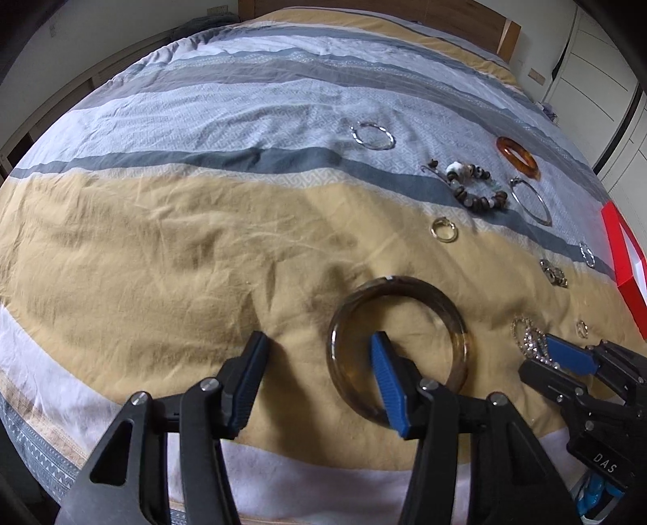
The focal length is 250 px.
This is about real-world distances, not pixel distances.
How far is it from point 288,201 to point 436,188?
4.43 inches

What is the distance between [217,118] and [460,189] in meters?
0.232

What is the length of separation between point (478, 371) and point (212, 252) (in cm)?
16.1

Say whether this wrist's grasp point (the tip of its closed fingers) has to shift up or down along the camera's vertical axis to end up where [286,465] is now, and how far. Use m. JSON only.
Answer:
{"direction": "down", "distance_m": 0.051}

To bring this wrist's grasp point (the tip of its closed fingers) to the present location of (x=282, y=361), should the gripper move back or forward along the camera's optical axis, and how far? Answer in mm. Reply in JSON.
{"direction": "back", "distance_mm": 24}

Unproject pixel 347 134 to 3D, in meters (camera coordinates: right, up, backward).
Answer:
(0.024, 0.122, -0.194)

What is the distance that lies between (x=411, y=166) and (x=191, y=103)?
26.6 centimetres

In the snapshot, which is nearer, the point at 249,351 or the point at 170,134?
the point at 249,351

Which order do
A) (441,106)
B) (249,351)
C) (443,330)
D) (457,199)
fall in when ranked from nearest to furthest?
(249,351) → (443,330) → (457,199) → (441,106)

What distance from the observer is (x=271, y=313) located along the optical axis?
11.6 centimetres

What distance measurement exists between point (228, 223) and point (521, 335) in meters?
0.199

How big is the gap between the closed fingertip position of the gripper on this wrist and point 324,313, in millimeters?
20

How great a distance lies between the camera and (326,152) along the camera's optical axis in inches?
6.96

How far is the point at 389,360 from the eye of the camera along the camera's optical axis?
9.1cm

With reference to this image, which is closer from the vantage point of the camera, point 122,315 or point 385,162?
point 122,315

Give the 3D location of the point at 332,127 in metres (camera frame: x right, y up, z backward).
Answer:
(0.011, 0.130, -0.197)

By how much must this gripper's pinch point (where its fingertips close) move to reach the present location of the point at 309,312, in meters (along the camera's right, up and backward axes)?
(-0.005, 0.016, 0.014)

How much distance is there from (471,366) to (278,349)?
10.1cm

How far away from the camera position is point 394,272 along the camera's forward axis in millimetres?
132

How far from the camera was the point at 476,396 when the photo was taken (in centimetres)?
10.0

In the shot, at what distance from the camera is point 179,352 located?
0.344 feet

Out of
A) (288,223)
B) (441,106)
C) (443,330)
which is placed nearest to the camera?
(443,330)

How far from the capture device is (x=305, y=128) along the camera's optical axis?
0.634 ft

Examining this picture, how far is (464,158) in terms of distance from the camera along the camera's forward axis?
20.2 cm

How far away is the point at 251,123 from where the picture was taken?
193mm

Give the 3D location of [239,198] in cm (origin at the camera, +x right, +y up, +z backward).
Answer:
(-5.2, 4.8, -15.1)

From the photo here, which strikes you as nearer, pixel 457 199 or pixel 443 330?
pixel 443 330
